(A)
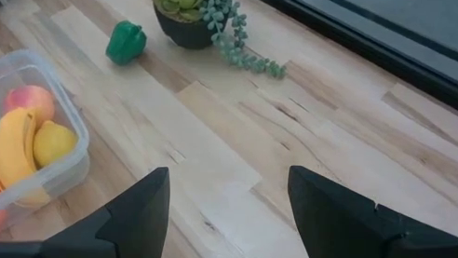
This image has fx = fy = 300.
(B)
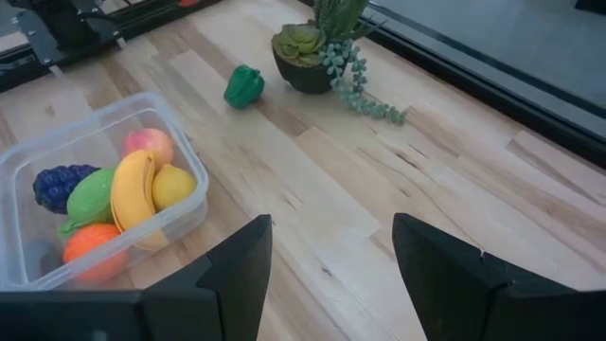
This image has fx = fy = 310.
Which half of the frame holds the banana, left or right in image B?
Left
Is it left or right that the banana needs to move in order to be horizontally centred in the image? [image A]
Right
